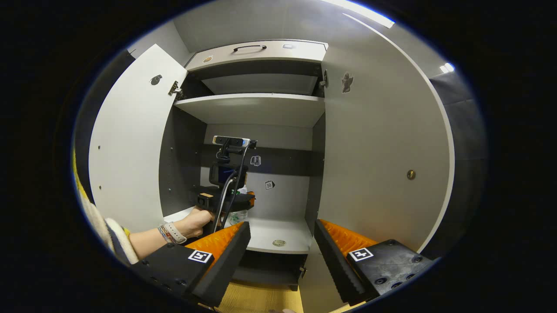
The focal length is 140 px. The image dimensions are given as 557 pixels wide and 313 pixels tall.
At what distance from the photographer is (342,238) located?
0.095 meters

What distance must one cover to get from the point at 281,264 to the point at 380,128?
0.614 m

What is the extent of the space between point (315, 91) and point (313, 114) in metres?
0.156

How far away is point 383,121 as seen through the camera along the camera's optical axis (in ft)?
0.355

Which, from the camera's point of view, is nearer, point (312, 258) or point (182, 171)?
point (312, 258)

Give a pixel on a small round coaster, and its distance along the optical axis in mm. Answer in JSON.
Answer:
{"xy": [279, 243], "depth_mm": 331}

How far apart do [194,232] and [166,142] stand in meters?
0.331

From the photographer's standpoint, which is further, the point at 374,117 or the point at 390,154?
the point at 374,117

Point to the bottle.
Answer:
[238,215]

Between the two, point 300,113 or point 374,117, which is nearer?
point 374,117

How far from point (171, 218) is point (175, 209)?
0.054 metres

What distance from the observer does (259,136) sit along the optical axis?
0.549 metres

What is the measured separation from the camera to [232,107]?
386mm

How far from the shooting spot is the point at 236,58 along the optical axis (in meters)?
0.320

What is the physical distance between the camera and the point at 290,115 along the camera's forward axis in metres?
0.433

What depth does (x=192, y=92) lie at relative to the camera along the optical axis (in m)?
0.406

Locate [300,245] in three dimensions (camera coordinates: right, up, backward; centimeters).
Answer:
(6.1, -27.4, -32.0)

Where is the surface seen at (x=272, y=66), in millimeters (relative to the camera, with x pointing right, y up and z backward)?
(-23, 349, -358)

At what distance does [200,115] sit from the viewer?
458mm
